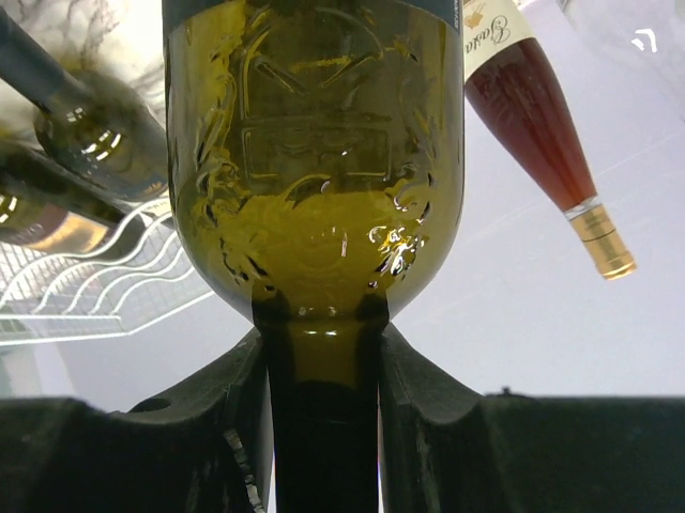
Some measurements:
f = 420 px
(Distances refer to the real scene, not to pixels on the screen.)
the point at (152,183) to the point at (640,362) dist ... 22.5 inches.
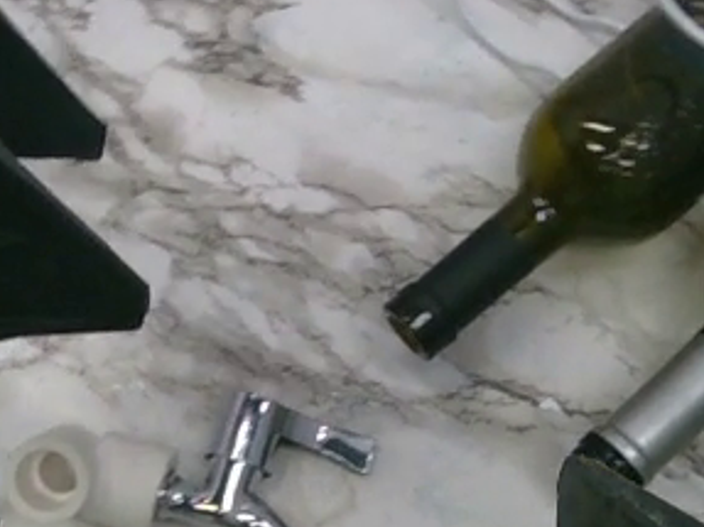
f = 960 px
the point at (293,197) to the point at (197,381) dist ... 3.9 inches.
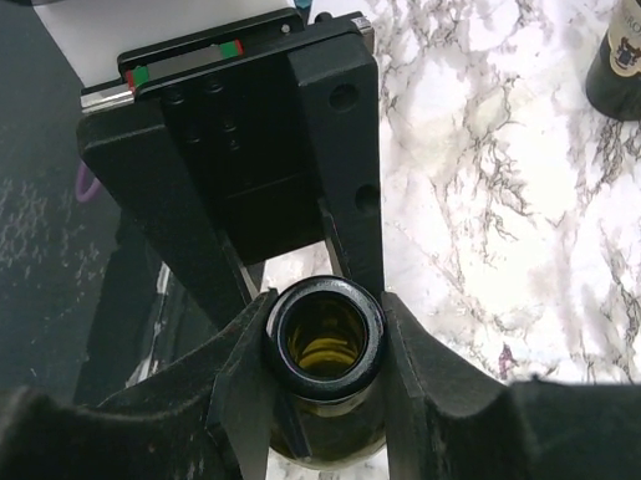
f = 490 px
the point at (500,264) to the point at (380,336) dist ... 12.6 inches.
